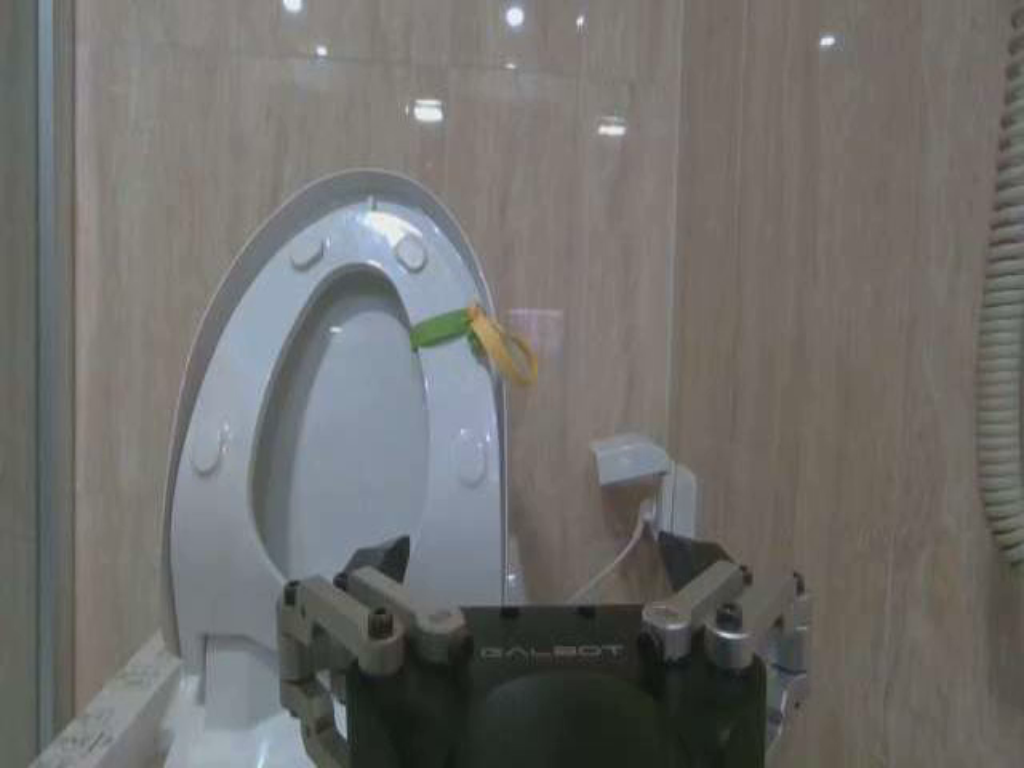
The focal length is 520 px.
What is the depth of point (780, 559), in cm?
54.8
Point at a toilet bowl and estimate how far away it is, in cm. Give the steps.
Position in the image: (325, 440)
Opposite edges: (170, 469), (503, 469)
Apparent span = 503 − 170 = 333 px
Real span ≈ 37.7 cm
Distance = focal length × real span ÷ apparent span = 520 × 37.7 ÷ 333 = 58.9 cm
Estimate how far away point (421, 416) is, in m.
0.649
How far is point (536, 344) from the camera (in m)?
0.896
